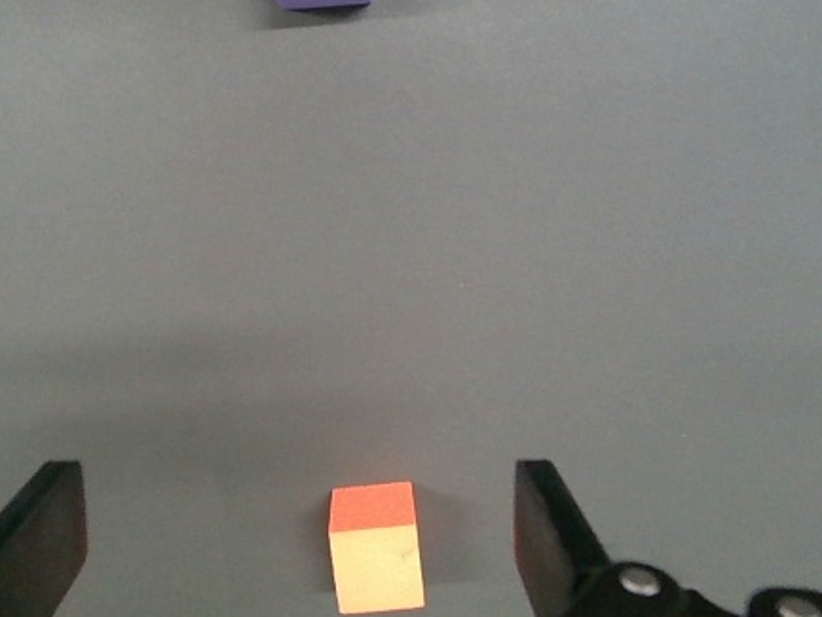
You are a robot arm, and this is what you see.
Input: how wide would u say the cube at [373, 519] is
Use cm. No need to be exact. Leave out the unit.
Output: 6
